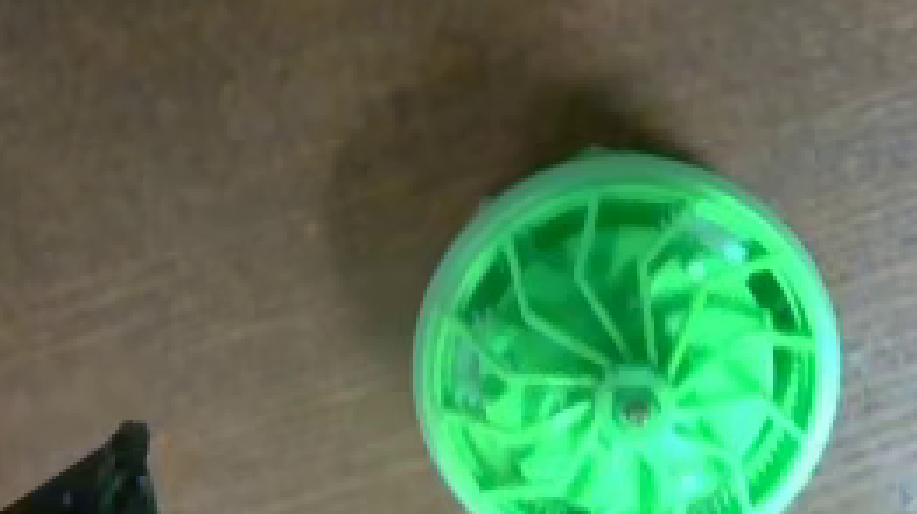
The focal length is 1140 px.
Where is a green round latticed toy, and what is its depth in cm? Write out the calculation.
Location: (628, 358)
Endpoints: (418, 365), (838, 365)
Size in pixels = 838 - 418 = 420 px
True size ≈ 5.1 cm
Depth = focal length · true size / size in pixels = 1140 · 5.1 / 420 = 13.8 cm
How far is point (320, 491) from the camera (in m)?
0.162
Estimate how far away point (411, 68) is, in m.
0.158
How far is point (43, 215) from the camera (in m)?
0.158
